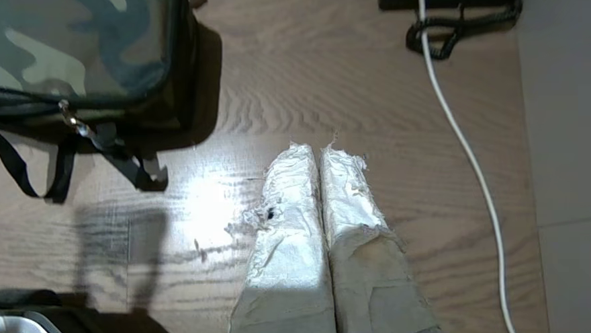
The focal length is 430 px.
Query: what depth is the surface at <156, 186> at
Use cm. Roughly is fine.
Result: about 65 centimeters
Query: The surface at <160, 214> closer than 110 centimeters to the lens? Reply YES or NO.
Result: YES
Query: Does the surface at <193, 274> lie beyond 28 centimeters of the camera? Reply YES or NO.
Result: YES
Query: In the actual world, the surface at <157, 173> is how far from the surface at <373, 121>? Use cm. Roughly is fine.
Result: about 34 centimeters
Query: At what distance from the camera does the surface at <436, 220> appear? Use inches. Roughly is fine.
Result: about 26 inches
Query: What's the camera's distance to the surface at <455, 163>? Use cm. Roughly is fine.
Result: about 67 centimeters
